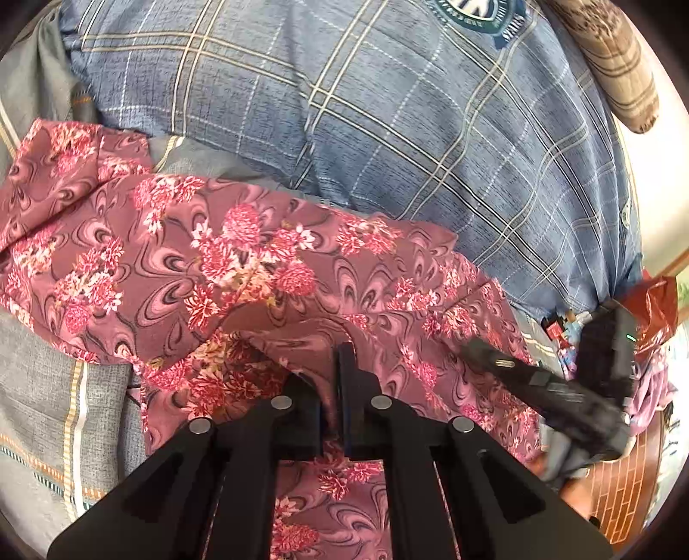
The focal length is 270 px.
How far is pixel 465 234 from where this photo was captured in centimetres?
31.8

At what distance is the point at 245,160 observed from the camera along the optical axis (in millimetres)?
235

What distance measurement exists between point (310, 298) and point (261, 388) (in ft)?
0.202

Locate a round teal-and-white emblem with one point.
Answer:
(478, 14)

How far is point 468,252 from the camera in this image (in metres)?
0.338

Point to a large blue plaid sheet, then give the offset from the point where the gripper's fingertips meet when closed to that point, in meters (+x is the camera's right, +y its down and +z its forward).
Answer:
[387, 141], offset (0.053, -0.174, 0.104)

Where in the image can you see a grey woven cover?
(39, 388)

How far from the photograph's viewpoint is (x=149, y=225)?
115 mm

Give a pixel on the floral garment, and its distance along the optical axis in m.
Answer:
(258, 267), 0.145 m

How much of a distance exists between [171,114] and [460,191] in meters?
0.325

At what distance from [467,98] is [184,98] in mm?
281

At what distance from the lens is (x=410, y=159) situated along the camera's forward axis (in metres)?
0.249

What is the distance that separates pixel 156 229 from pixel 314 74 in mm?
186

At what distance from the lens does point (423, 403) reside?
0.174 meters

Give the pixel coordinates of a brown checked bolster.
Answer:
(612,64)

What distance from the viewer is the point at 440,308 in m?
0.241

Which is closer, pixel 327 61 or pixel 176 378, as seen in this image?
pixel 176 378

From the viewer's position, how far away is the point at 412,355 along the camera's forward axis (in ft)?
0.637

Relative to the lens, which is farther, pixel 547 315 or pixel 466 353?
pixel 547 315

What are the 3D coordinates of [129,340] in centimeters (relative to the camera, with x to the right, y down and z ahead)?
(-10.3, 3.0, 10.3)

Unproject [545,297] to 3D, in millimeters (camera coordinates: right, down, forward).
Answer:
(439, 33, 421)
